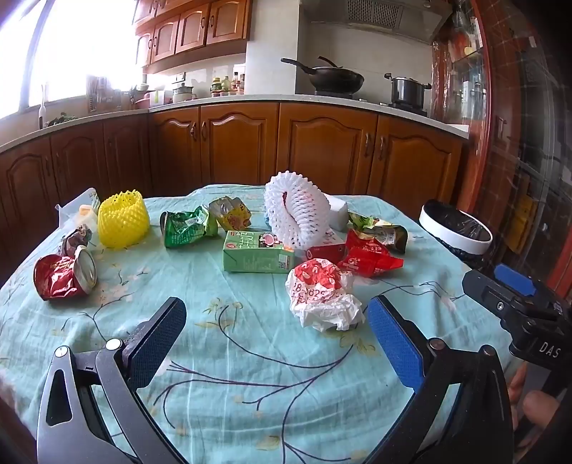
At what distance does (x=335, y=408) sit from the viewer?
4.74 inches

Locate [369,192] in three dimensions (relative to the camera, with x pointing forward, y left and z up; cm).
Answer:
(97.8, -44.9, 20.4)

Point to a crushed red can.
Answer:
[65, 275]

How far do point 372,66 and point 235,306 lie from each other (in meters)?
1.651

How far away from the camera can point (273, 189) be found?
24.9 centimetres

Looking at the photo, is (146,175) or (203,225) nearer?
(203,225)

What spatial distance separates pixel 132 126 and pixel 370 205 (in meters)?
1.414

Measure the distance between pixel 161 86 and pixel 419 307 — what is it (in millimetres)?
2388

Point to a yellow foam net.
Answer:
(123, 220)

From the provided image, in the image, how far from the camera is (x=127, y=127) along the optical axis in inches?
40.34

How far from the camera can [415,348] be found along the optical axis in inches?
2.45

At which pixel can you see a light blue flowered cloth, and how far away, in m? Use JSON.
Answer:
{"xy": [250, 356], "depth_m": 0.163}

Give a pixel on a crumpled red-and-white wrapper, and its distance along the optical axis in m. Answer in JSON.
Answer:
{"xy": [321, 296], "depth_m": 0.176}

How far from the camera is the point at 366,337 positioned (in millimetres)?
182

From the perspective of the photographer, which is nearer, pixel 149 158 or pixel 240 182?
pixel 240 182

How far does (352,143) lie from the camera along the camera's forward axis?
898 millimetres

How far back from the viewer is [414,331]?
72 mm

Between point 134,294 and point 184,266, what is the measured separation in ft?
0.255

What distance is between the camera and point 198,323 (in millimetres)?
187

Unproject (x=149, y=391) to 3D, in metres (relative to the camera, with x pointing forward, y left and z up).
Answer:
(0.118, 0.097, -0.122)

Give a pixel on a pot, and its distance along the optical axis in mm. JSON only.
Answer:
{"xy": [407, 91], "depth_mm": 844}

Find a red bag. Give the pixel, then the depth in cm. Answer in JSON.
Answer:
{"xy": [368, 257], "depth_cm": 24.8}

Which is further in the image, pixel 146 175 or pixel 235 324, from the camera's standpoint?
pixel 146 175
